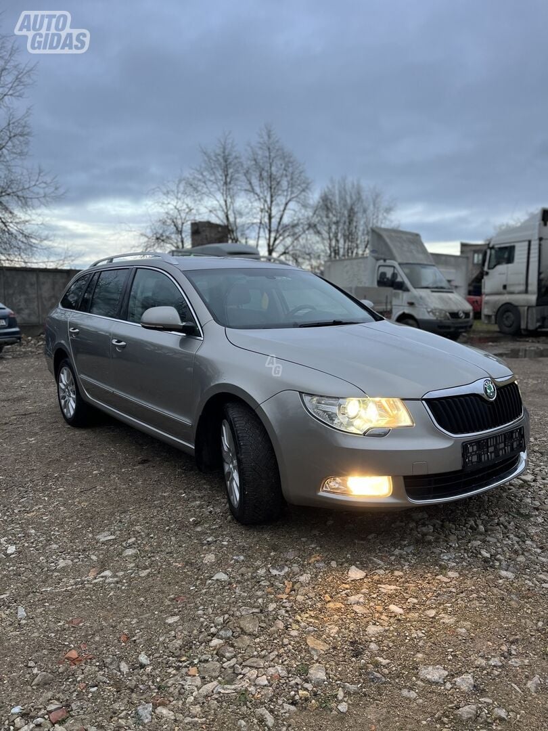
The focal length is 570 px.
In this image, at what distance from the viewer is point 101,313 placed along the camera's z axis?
203 inches

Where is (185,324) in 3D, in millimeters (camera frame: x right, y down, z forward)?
(-593, -275, 3832)

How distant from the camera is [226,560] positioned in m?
3.08

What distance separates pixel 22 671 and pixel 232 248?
47.6ft

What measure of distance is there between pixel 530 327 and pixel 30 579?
1603 centimetres

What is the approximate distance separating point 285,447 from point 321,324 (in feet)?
3.93

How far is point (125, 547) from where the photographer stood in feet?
10.8

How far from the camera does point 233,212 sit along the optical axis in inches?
1347

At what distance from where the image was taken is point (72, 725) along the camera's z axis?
200cm

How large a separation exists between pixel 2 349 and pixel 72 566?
11.6 m

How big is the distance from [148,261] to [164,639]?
3.02 meters

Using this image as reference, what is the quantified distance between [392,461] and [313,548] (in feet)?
2.38

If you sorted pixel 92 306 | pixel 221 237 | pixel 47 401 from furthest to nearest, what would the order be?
pixel 221 237
pixel 47 401
pixel 92 306

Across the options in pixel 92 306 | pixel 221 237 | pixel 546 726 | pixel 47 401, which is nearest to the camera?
pixel 546 726

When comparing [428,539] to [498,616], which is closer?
[498,616]

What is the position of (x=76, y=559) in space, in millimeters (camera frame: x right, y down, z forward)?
(-1102, 1080, 3180)

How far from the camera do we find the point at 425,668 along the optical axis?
2.23m

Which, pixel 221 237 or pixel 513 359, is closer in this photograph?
pixel 513 359

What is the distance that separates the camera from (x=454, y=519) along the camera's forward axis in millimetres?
3477

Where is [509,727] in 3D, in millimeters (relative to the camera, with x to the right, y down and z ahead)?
(798, 1225, 1931)

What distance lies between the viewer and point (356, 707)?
205 cm

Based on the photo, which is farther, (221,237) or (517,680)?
(221,237)

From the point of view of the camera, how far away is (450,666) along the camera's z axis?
7.34ft
